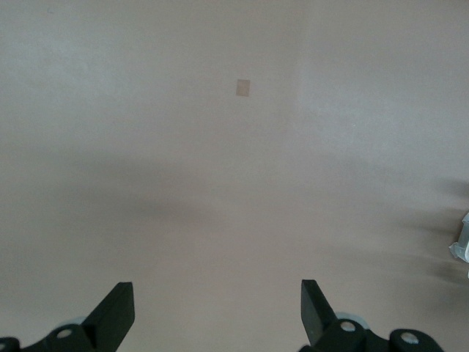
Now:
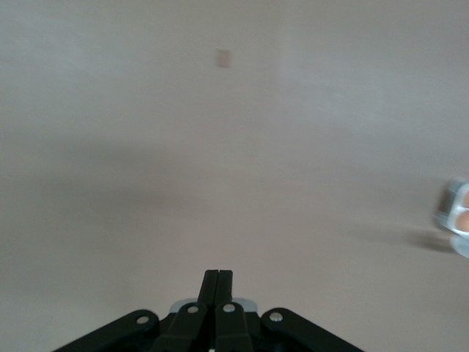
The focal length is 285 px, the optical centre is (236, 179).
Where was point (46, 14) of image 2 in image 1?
[78, 44]
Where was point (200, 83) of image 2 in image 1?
[219, 111]
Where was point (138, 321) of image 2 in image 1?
on the gripper
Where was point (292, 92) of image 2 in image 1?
[309, 120]
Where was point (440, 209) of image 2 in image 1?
[456, 240]
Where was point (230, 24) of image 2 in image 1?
[250, 56]
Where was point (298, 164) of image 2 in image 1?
[313, 191]
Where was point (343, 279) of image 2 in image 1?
[356, 309]
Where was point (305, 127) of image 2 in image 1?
[320, 155]
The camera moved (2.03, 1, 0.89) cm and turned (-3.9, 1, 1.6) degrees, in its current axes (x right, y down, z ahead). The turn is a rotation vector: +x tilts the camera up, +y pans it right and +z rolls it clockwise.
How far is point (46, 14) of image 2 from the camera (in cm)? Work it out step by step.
Same point in image 1: (78, 44)
Lens distortion: small
Corrected for the turn = (78, 44) rotated by (3.9, -1, -1.6) degrees = (61, 23)
Parallax in x = 61 - 46 = 15 px
Pixels from centre = 61 - 236 = -175 px
Depth = (focal length * move right - pixels from centre * move ahead) / parallax = (285 * 2.03 - (-175) * 0.89) / 15 = (578.55 - (-155.75)) / 15 = 734.3 / 15 = 49.0 cm
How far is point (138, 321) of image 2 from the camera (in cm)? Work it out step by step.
Same point in image 1: it moves with the camera, so can't triangulate
Depth by eye: about 10.7 cm
